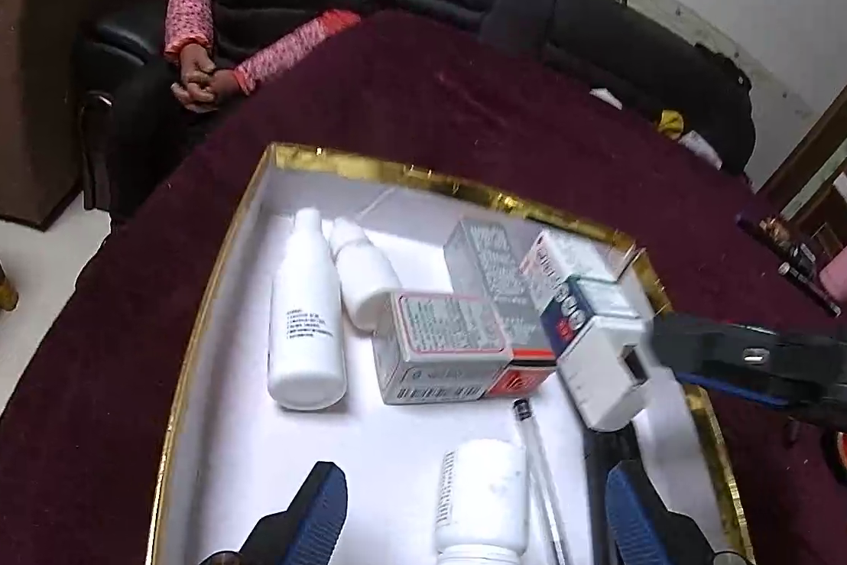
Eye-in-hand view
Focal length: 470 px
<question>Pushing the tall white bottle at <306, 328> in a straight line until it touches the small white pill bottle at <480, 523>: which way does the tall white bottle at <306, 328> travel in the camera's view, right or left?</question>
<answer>right</answer>
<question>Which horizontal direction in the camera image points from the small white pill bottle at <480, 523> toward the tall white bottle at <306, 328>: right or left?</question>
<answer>left</answer>
